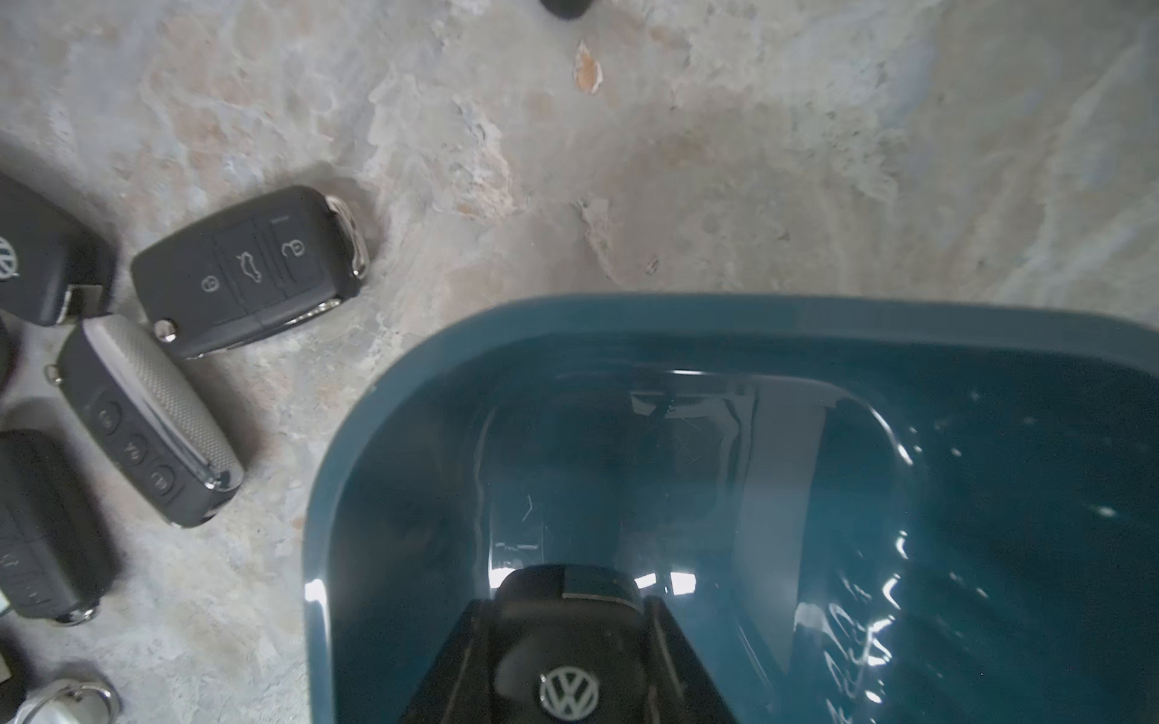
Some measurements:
**how far the dark teal plastic tray at pixel 887,471 from the car key at pixel 267,262
A. 285 mm B. 194 mm C. 419 mm**
B

**How long is the car key at pixel 267,262 at its longest point?
A. 40 mm B. 70 mm**
B

